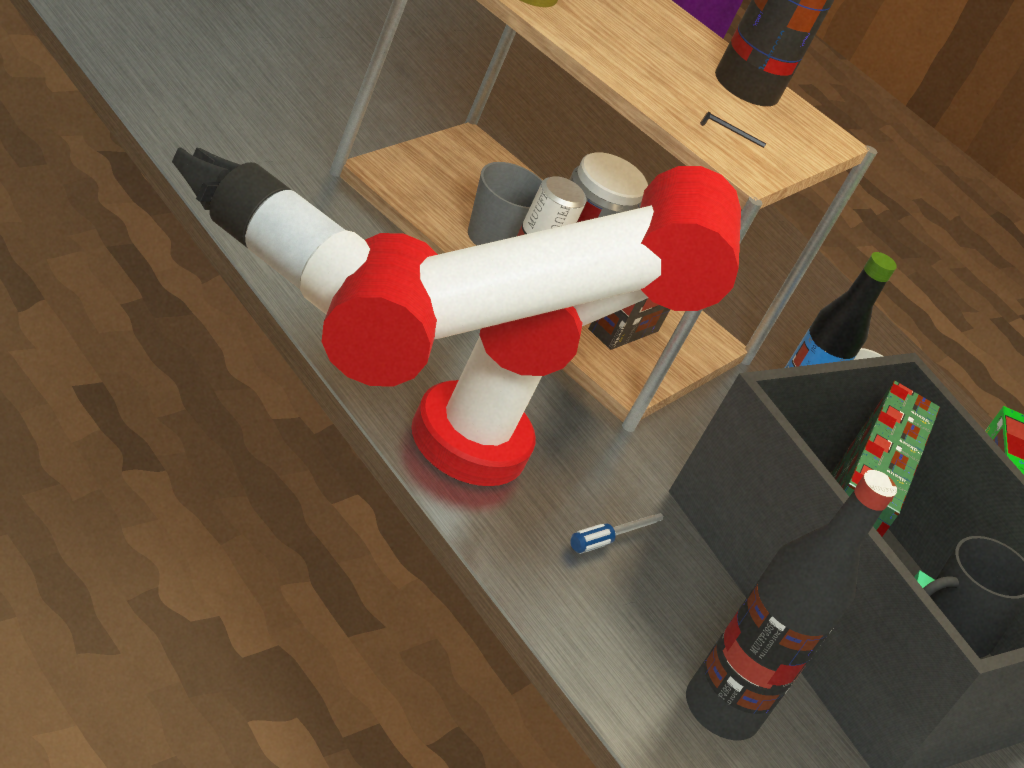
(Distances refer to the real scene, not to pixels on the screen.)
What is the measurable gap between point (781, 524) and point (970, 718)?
0.824ft

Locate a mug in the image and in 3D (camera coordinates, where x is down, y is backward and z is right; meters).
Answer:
[975, 601], at (0.202, -1.613, 0.430)

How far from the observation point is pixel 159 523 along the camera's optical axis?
7.712 ft

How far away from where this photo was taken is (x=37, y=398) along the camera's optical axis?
2441 mm

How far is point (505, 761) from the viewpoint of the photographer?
2.265m

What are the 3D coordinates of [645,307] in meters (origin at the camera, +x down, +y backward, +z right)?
(-0.084, -1.920, 0.147)

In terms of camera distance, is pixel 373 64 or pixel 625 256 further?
pixel 373 64

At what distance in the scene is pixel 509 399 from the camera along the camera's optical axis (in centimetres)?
166.9

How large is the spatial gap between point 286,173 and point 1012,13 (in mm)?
2559

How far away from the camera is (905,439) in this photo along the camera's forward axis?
1737 millimetres

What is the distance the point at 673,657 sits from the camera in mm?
1632

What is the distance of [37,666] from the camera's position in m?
2.106

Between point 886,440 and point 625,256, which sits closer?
point 625,256

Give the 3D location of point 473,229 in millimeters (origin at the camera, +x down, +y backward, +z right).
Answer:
(-176, -1985, -44)

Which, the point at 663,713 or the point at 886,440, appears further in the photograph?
the point at 886,440

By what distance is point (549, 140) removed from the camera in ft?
7.432

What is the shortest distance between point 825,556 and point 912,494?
1.461 feet

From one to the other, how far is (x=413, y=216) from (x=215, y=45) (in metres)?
0.369

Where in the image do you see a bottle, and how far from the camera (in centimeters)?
(786, 618), 148.4 centimeters
